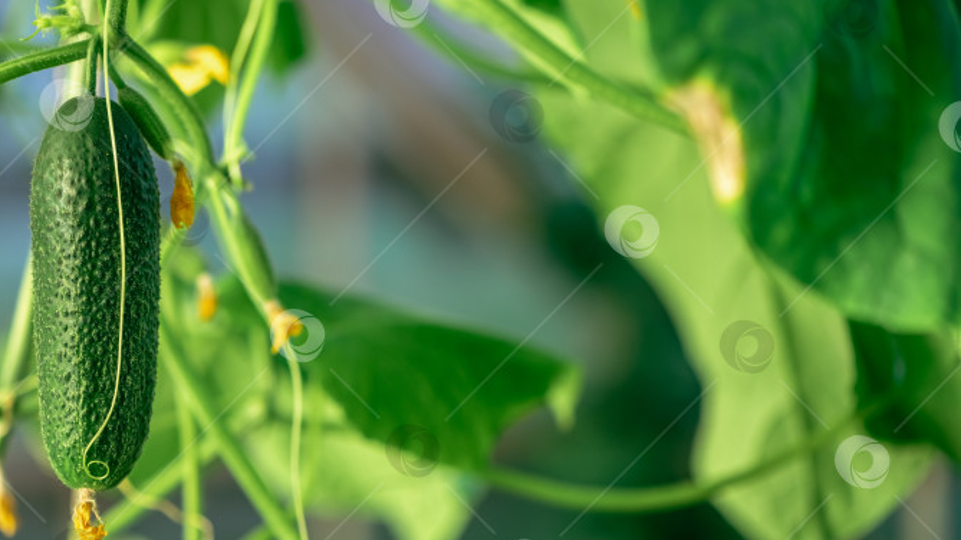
| width of the cucumber near 92,295 in scene | 3.0 cm |
| longest extent of the cucumber near 92,295 | 9.3 cm |
| the cucumber near 92,295 distance from lens | 43.9 cm |
